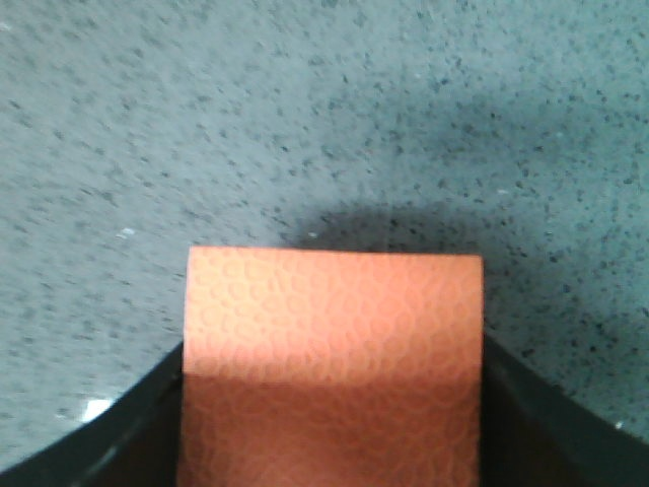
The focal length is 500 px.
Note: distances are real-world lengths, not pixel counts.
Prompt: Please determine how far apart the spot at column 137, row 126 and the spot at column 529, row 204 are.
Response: 146 millimetres.

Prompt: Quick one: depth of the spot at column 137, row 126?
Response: 189 millimetres.

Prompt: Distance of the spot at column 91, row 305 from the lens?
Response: 181 millimetres.

